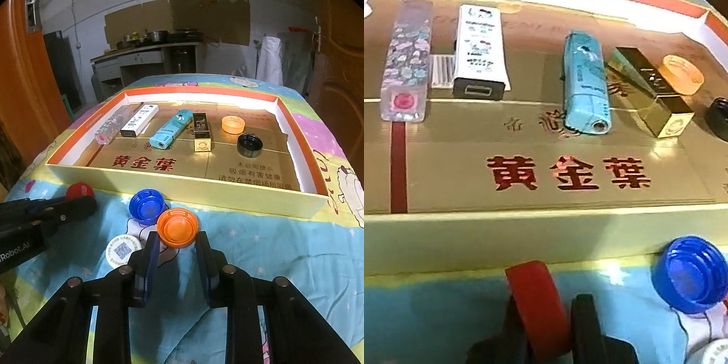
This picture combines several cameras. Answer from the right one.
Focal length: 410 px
1. Distance, the white lighter at pixel column 481, row 50 to the teal lighter at pixel column 587, row 82?
A: 11.3 centimetres B: 5.7 centimetres
B
2. Compute the depth of the red bottle cap at pixel column 539, row 315 in camera coordinates.
A: 5.0 centimetres B: 10.4 centimetres
B
3. how big is the red bottle cap at pixel column 539, row 315 lengthwise
Measure in cm.
2.7 centimetres
4. Do you know how wide the red bottle cap at pixel column 539, row 315 is (cm)?
1.2 centimetres
